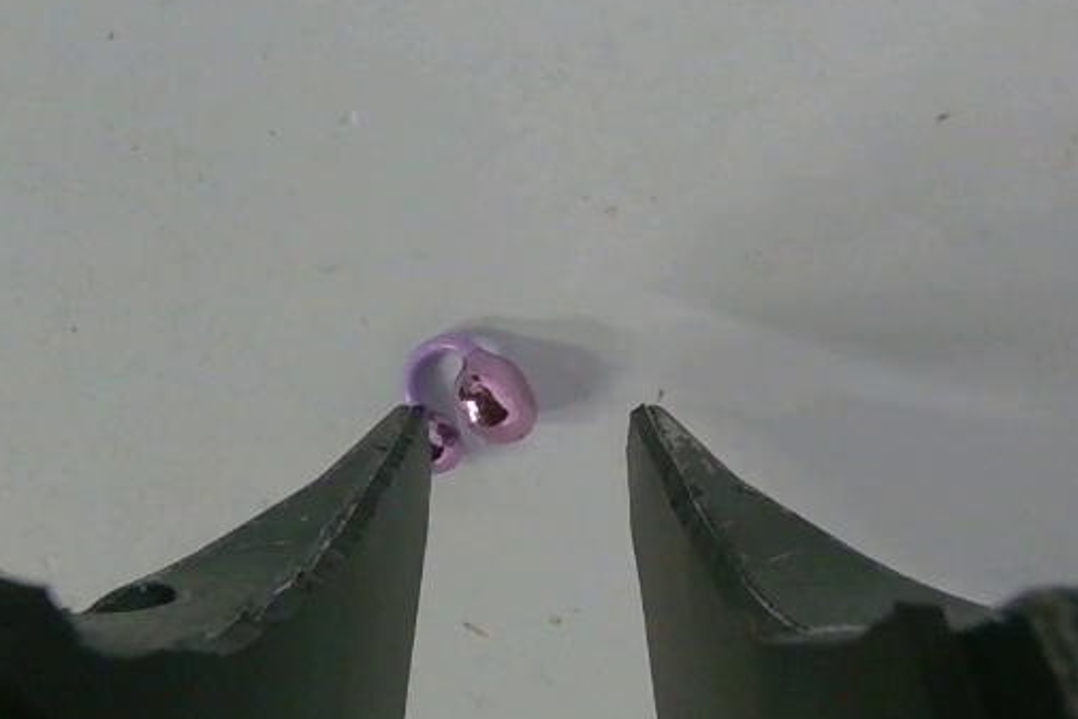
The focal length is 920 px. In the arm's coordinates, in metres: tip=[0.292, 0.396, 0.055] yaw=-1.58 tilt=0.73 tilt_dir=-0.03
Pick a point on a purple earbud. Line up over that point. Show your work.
Purple earbud: pixel (494, 395)
Spot straight below the gripper: (525, 386)
Offset right in the image ≈ -0.006 m
Offset up in the image ≈ -0.002 m
Image right, in the arm's axes = (cos(yaw), sin(yaw)) = (cos(-1.58), sin(-1.58)) = (-0.009, -1.000)
Image up, in the arm's axes = (-sin(yaw), cos(yaw)) = (1.000, -0.009)
Move = offset right × image right + offset up × image up = -0.006 × (-0.009, -1.000) + (-0.002) × (1.000, -0.009) = (-0.002, 0.006) m
Goal = tip + move = (0.292, 0.396) + (-0.002, 0.006) = (0.290, 0.402) m
Distance to move = √((-0.002)² + 0.006²) = 0.006 m
Lined up already (within 0.02 m)? 0.006 < 0.02, so yes
